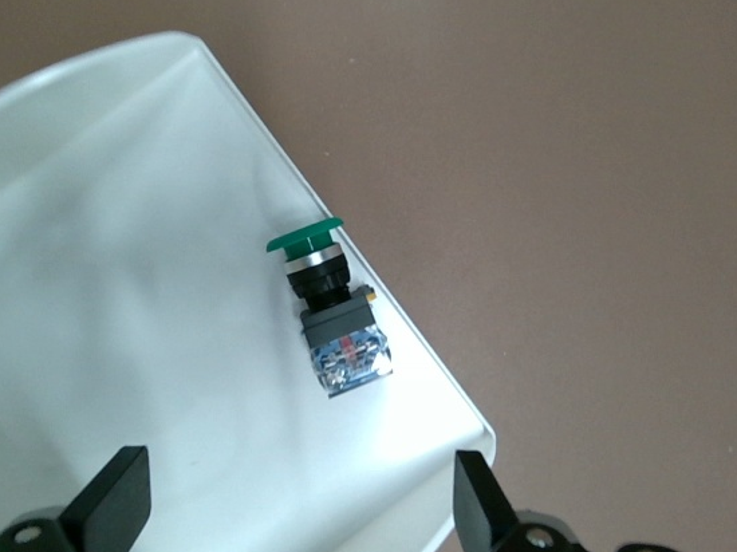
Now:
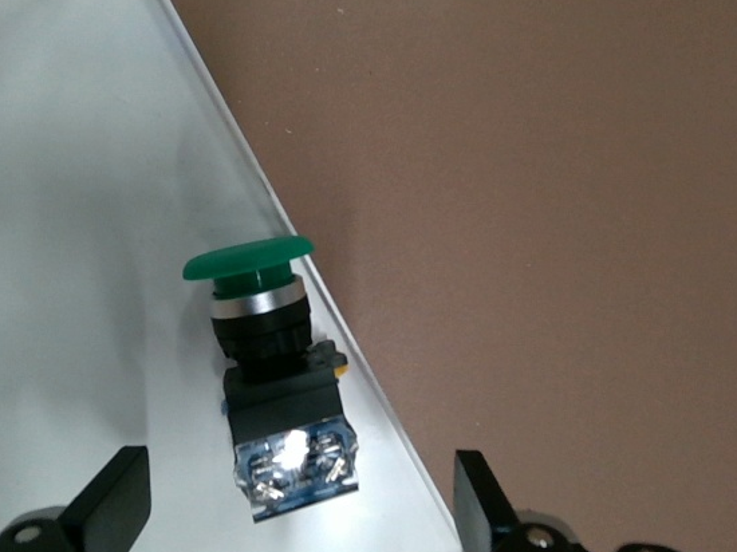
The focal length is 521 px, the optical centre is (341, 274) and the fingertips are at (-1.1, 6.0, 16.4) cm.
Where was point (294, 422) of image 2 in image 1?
[345, 331]
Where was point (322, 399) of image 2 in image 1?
[361, 316]
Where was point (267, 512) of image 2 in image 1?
[336, 391]
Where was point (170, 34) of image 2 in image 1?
[240, 109]
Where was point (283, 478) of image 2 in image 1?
[343, 368]
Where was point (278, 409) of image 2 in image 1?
[334, 325]
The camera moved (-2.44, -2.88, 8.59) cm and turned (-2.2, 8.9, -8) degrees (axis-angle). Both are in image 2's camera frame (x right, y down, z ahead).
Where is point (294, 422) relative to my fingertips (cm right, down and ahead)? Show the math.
Same point in image 1: (345, 331)
Lens distortion: small
Corrected for the turn = (345, 331) rotated by (2.2, -8.9, 8) degrees = (257, 306)
Shift in y = 306 - 422 = -116 px
Pixels from centre = 306 - 274 = 32 px
Depth = (focal length · move down - pixels from centre · move ahead) / shift = (521 · (-2.88) - 32 · 8.59) / (-116) = (-1500.48 - 274.88) / (-116) = -1775.36 / (-116) = 15.3 cm
Right of the camera = (x - centre x) · depth / focal length = (294 - 341) · 15.3 / 521 = -1.4 cm
Down from the camera = (y - centre y) · depth / focal length = (422 - 274) · 15.3 / 521 = 4.3 cm
Offset = (right, down, depth) - fingertips = (-1.4, 4.3, 15.3) - (-1.1, 6.0, 16.4) = (-0.3, -1.7, -1.1) cm
Would the fingertips close on that exact spot? maybe
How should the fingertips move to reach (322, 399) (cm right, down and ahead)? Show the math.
Same point in image 1: (361, 316)
Lens distortion: small
Corrected for the turn = (361, 316) rotated by (2.2, -8.9, 8) degrees = (275, 293)
Shift in y = 293 - 399 = -106 px
Pixels from centre = 293 - 274 = 19 px
Depth = (focal length · move down - pixels from centre · move ahead) / shift = (521 · (-2.88) - 19 · 8.59) / (-106) = (-1500.48 - 163.21) / (-106) = -1663.69 / (-106) = 15.7 cm
Right of the camera = (x - centre x) · depth / focal length = (322 - 341) · 15.7 / 521 = -0.6 cm
Down from the camera = (y - centre y) · depth / focal length = (399 - 274) · 15.7 / 521 = 3.8 cm
Offset = (right, down, depth) - fingertips = (-0.6, 3.8, 15.7) - (-1.1, 6.0, 16.4) = (0.5, -2.2, -0.7) cm
Would the fingertips close on that exact spot? no
